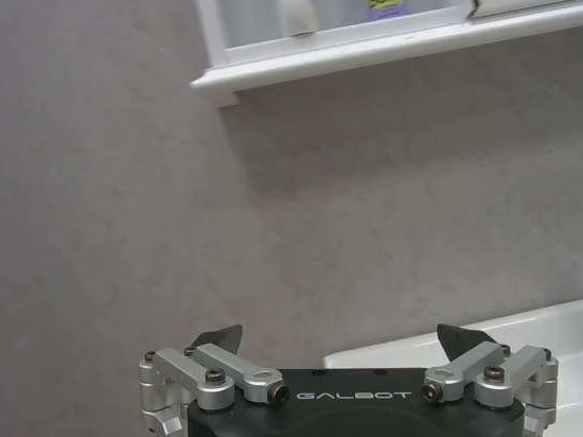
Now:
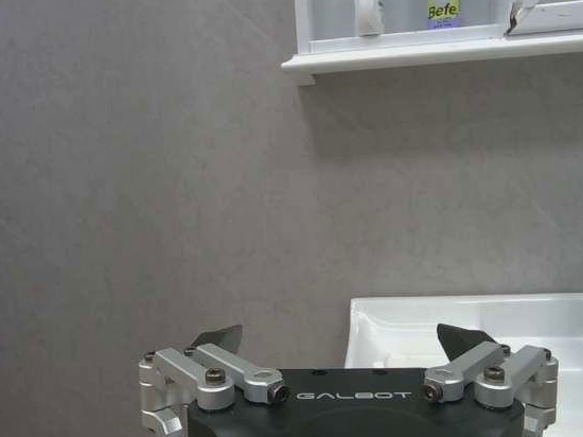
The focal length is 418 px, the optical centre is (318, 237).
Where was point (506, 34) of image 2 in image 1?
[469, 17]
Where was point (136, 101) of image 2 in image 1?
[3, 151]
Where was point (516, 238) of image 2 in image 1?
[501, 253]
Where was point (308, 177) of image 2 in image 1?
[248, 218]
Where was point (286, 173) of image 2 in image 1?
[220, 217]
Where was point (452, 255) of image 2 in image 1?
[432, 284]
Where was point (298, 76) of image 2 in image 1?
[216, 96]
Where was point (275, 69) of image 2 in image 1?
[185, 91]
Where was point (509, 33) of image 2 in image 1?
[472, 16]
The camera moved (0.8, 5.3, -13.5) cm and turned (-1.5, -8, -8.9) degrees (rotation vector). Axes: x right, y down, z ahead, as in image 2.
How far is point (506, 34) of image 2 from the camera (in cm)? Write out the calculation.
Same point in image 1: (469, 17)
Lens distortion: small
Corrected for the turn = (469, 17) rotated by (1.5, 8, 8.9) degrees = (579, 20)
Shift in x = 579 − 506 = 73 px
Pixels from centre = 579 − 318 = 261 px
Depth = (focal length × move right − pixels from centre × move ahead) ÷ shift = (418 × 0.8 − 261 × (-13.5)) ÷ 73 = (334.4 − (-3523.5)) ÷ 73 = 3857.9 ÷ 73 = 52.8 cm
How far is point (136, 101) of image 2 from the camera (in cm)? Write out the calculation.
Same point in image 1: (3, 151)
Lens distortion: small
Corrected for the turn = (3, 151) rotated by (1.5, 8, 8.9) degrees = (100, 108)
Shift in x = 100 − 136 = -36 px
Pixels from centre = 100 − 318 = -218 px
Depth = (focal length × move right − pixels from centre × move ahead) ÷ shift = (418 × 0.8 − (-218) × (-13.5)) ÷ (-36) = (334.4 − 2943) ÷ (-36) = -2608.6 ÷ (-36) = 72.5 cm
